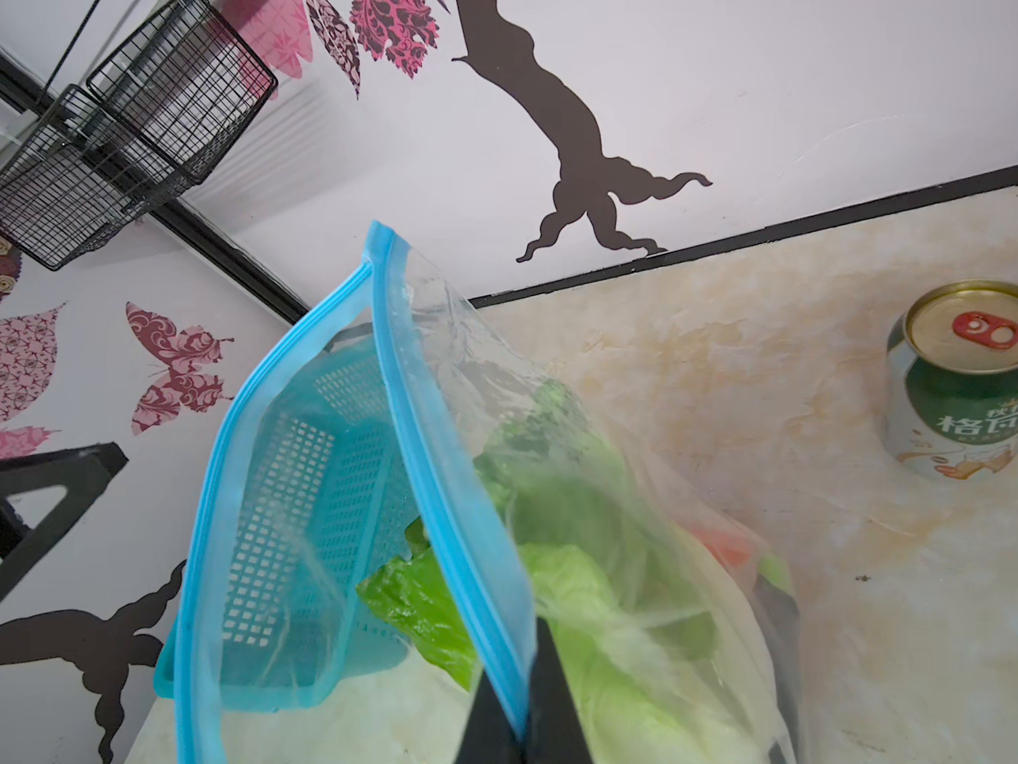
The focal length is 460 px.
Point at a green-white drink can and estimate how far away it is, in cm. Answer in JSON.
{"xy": [974, 345], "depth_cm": 21.9}
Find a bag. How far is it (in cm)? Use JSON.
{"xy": [425, 505], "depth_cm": 6.6}
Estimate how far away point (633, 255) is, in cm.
56.3
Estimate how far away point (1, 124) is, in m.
0.54
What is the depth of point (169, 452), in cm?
67.2
